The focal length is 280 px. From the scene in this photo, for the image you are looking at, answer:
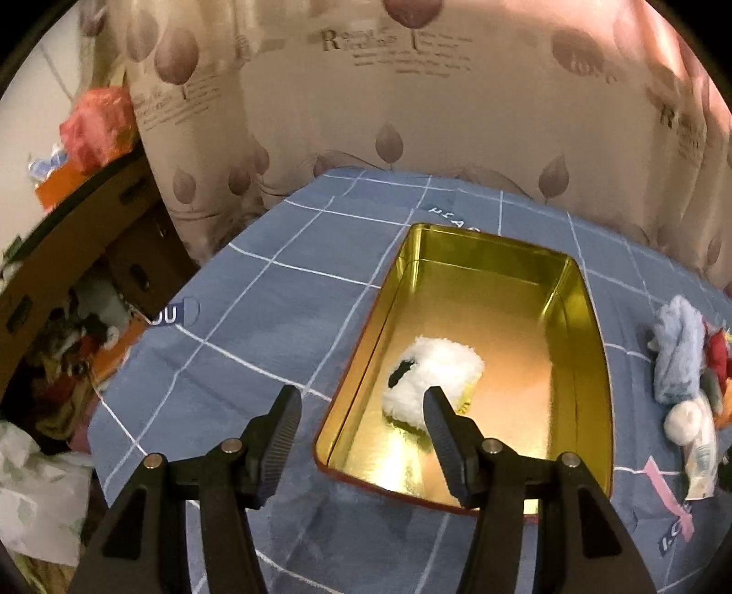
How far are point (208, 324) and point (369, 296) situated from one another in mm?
167

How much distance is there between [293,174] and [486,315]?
1.558 feet

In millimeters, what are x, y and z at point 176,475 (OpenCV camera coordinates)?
(-56, 49, 61)

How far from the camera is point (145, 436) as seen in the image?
17.5cm

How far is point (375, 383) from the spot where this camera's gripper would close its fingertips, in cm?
7.5

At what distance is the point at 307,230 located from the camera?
35.5 cm

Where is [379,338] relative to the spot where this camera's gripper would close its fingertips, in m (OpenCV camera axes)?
(0.015, -0.016, 0.095)

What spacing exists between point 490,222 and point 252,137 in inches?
18.06

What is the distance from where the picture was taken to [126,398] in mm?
199

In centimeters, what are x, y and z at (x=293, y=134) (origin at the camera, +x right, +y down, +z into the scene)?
(-13.0, -34.6, 44.7)

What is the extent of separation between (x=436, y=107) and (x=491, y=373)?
0.39 m

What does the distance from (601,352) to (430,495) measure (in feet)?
0.51

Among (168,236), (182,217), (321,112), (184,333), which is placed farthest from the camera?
(168,236)

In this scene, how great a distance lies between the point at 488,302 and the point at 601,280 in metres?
0.18

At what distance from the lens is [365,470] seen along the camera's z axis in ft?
0.53

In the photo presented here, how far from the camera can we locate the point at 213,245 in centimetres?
59.9

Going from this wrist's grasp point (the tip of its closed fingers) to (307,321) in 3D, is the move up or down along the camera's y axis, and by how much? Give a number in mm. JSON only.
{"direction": "up", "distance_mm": 29}

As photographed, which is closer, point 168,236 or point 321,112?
point 321,112

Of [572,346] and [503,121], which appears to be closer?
[572,346]

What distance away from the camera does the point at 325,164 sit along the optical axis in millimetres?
505

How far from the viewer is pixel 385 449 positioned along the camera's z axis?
17.0 centimetres

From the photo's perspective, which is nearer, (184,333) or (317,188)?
(184,333)

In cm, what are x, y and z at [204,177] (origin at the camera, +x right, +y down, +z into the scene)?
(-33.1, -29.1, 47.8)

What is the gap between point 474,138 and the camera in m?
0.35

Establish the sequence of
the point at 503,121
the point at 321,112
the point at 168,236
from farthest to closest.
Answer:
the point at 168,236 > the point at 321,112 > the point at 503,121

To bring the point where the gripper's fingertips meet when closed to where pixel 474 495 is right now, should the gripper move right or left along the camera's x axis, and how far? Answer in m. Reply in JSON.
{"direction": "right", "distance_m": 0.031}

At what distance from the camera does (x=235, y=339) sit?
0.803 ft
